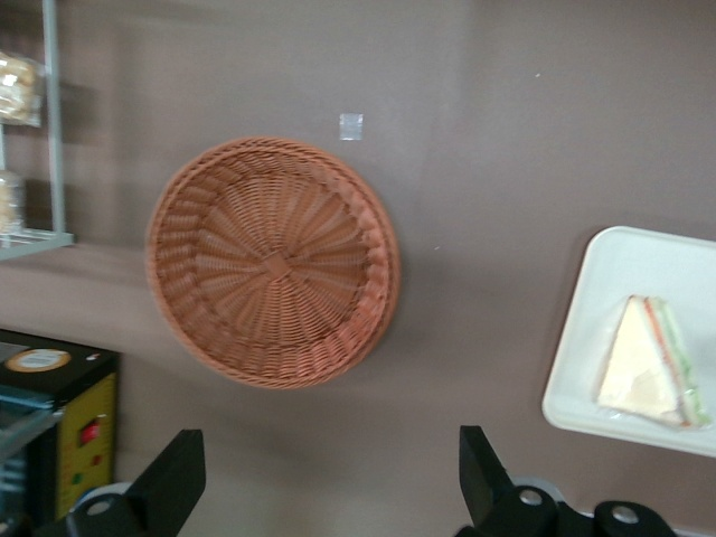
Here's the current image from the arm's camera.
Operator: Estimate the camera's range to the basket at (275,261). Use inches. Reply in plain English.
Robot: That's 21.0 in.
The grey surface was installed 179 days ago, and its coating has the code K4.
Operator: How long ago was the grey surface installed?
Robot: 179 days ago
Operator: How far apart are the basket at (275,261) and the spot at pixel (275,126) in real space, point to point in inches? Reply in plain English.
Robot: I get 6.3 in.
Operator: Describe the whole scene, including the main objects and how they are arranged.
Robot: A round, reddish-brown wicker basket sits near the middle of a grey surface, with a wrapped triangular sandwich on a white tray to its right. On the left are a metal rack holding bagged items and, below it, part of a black and yellow machine. Black gripper parts show along the bottom edge.
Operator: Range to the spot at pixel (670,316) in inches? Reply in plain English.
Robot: Approximately 20.7 in.
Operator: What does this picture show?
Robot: It shows an empty woven basket on a grey surface, between a white tray with a sandwich on the right and a rack and a black and yellow machine on the left.
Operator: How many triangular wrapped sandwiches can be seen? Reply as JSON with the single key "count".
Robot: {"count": 1}
